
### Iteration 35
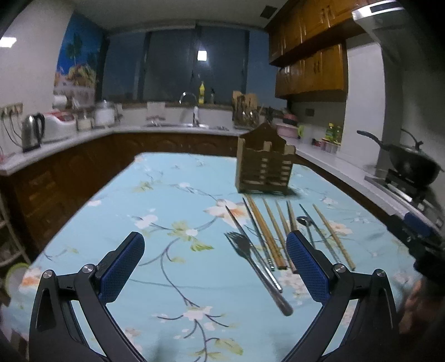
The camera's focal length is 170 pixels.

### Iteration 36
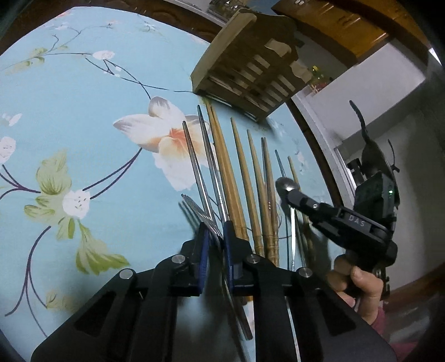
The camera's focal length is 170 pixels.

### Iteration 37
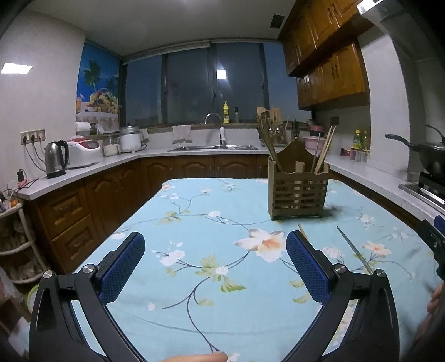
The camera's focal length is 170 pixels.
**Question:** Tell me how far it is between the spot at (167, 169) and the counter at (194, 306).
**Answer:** 1412 mm

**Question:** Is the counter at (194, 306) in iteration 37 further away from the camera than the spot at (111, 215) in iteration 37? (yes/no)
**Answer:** No

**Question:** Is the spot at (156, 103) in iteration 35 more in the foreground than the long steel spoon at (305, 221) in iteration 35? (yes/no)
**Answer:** No

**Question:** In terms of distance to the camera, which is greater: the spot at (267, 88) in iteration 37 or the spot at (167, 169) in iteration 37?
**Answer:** The spot at (267, 88) in iteration 37

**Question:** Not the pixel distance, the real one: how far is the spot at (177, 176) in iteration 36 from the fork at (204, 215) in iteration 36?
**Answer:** 40 mm

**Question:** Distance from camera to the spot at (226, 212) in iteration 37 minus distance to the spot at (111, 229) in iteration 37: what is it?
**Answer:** -646 mm

